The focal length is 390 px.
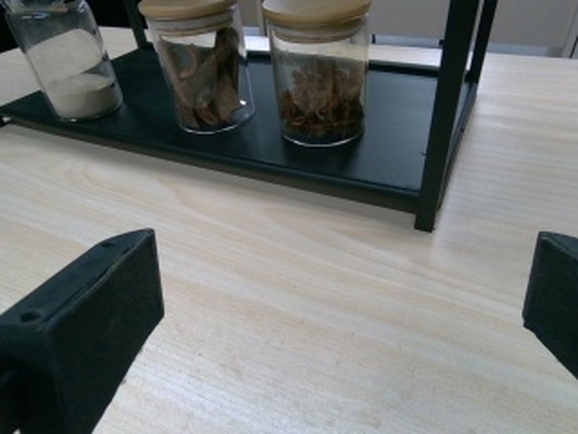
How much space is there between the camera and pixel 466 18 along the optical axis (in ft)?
0.478

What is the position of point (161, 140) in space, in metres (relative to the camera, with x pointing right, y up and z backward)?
(-0.097, 0.059, -0.304)

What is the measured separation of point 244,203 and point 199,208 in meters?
0.028

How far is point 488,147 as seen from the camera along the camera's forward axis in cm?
28.0

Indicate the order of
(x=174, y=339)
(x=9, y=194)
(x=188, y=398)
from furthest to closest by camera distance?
(x=9, y=194) → (x=174, y=339) → (x=188, y=398)

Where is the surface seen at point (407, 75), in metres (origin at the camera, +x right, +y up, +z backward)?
(0.110, 0.132, -0.359)

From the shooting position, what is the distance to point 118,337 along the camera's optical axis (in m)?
0.069

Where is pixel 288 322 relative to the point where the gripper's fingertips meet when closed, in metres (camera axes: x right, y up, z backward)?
(-0.014, -0.039, -0.066)

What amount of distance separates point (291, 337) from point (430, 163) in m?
0.105

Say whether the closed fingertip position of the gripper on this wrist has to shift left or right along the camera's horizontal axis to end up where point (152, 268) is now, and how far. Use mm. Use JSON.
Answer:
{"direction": "left", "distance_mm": 41}

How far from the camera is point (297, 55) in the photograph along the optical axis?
0.785 ft

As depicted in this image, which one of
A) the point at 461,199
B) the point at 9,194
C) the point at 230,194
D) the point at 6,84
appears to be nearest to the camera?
the point at 461,199

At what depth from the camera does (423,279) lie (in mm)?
191

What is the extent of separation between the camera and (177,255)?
21.8 cm

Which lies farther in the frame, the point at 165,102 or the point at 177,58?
the point at 165,102

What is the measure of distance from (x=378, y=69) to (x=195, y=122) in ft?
0.609

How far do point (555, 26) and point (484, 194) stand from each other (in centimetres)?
146.8

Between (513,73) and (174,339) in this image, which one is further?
(513,73)

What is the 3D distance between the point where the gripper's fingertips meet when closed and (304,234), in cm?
11.2

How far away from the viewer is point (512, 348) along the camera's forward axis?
0.519 feet

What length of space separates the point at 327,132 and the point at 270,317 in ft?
0.457

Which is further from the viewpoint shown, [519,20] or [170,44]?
[519,20]

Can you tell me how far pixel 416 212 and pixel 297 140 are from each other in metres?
0.106

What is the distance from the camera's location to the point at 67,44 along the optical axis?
0.990 ft

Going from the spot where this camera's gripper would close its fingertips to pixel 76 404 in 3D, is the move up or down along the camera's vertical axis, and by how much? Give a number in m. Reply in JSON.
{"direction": "down", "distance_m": 0.019}

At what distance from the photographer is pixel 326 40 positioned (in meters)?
0.230

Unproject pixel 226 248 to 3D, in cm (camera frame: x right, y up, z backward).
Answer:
(-3.4, -1.8, -21.9)
